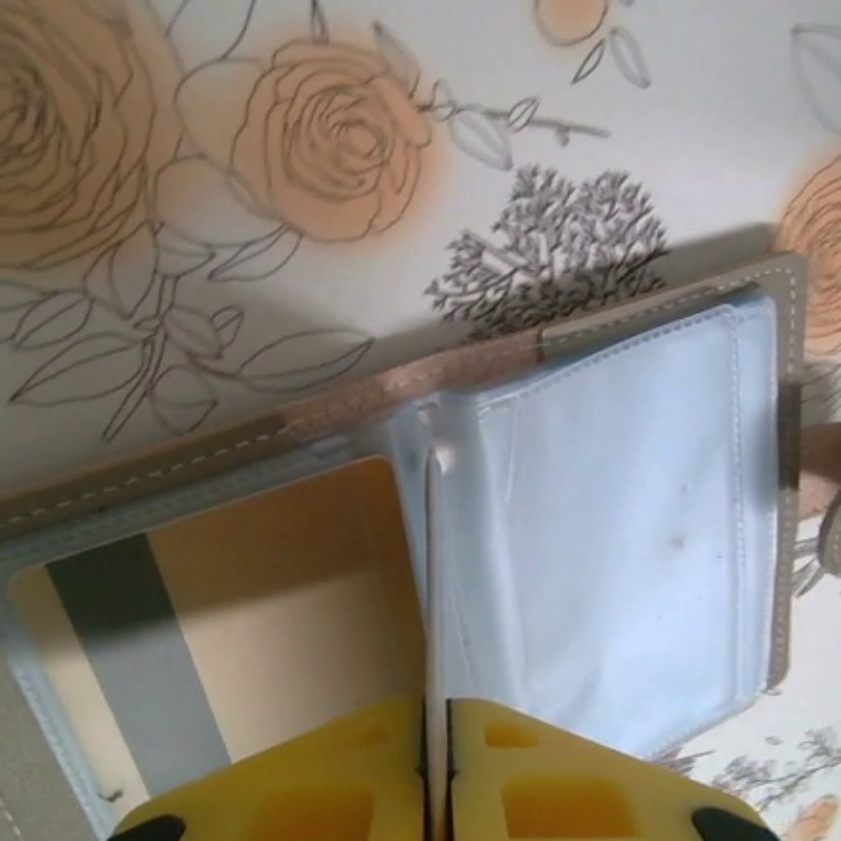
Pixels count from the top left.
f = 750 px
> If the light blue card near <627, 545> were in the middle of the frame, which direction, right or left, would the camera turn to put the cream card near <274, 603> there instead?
left
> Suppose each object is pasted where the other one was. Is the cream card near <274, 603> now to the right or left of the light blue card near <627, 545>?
right
